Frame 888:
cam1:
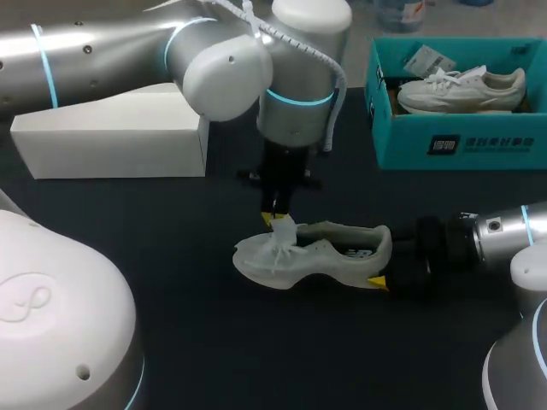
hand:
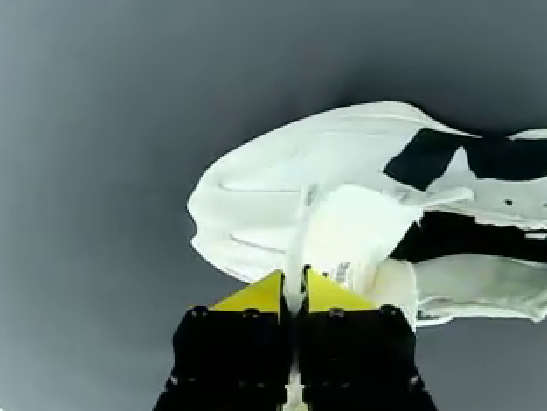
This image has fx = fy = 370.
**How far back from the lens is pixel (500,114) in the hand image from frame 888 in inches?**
7.9 in

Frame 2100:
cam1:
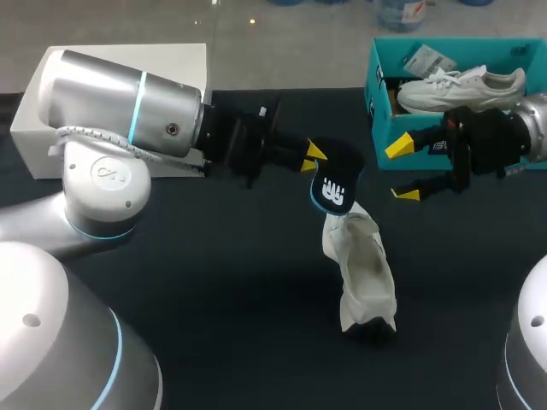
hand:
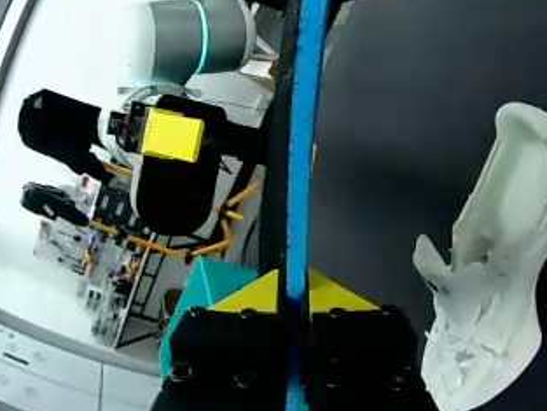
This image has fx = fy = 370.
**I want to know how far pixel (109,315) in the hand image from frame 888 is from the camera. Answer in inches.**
12.1 in

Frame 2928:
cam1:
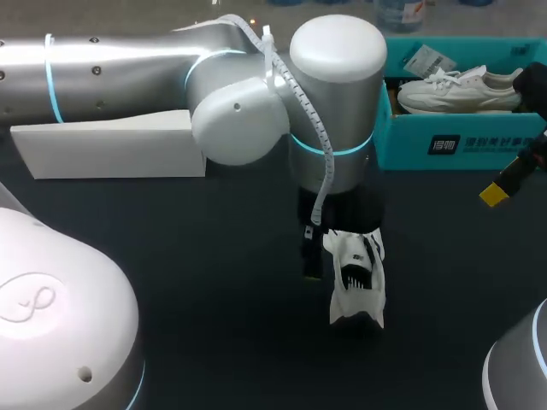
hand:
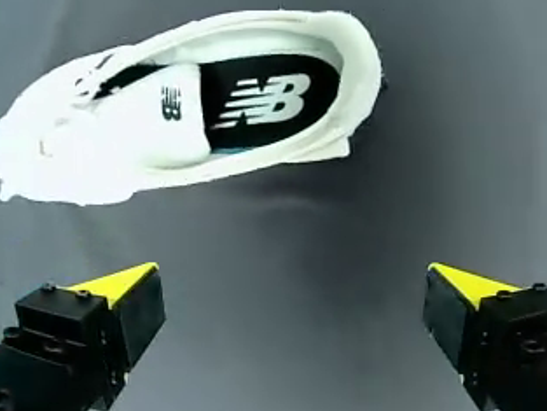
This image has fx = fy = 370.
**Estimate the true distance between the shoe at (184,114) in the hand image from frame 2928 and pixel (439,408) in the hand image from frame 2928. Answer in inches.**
13.5 in

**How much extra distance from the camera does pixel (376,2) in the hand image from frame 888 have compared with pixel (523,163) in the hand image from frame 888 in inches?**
2.1 in

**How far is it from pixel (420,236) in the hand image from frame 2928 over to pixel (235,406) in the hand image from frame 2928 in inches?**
8.8 in

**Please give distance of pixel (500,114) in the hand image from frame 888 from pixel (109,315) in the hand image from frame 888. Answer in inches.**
13.9 in

